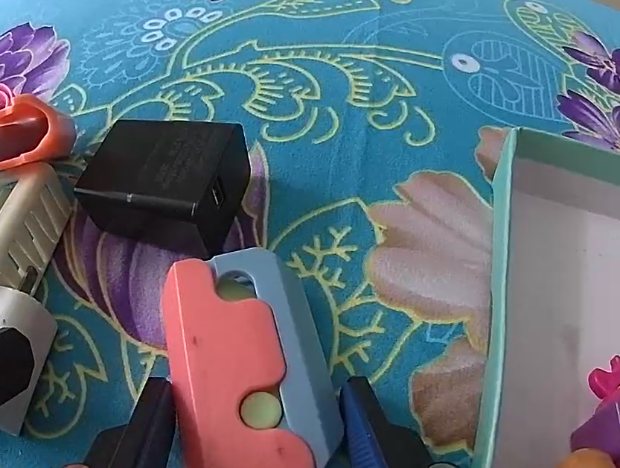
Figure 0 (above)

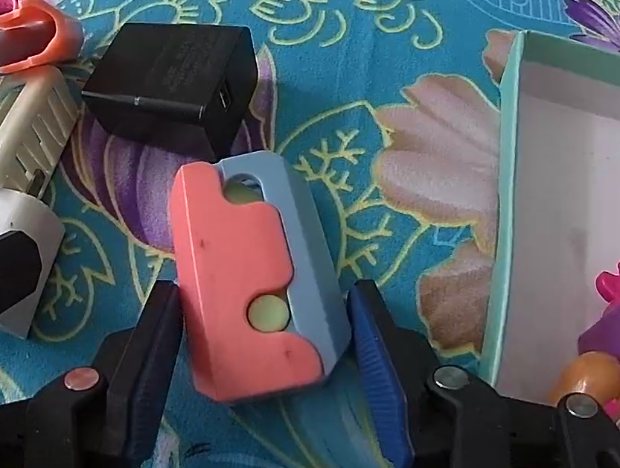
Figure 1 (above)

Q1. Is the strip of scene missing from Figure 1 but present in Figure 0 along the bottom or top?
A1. top

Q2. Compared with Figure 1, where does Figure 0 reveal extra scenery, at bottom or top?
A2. top

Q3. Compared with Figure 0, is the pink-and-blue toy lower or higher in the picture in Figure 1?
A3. higher

